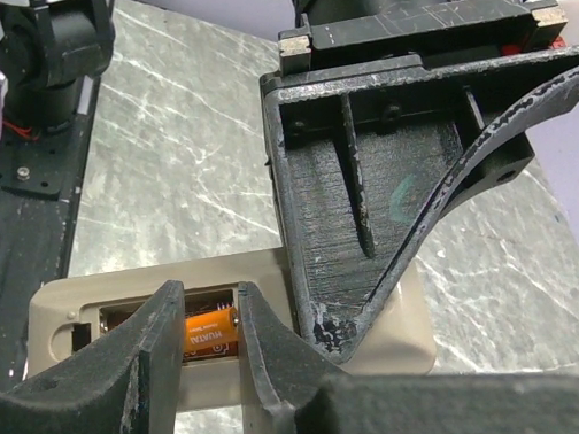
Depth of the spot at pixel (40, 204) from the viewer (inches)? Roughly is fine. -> 17 in
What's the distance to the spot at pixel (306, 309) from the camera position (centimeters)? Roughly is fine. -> 15 cm
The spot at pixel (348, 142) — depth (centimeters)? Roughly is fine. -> 16 cm
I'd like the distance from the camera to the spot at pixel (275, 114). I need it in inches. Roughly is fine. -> 6 in
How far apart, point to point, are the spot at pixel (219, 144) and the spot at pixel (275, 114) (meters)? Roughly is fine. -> 0.44 m
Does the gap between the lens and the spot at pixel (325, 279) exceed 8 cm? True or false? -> True
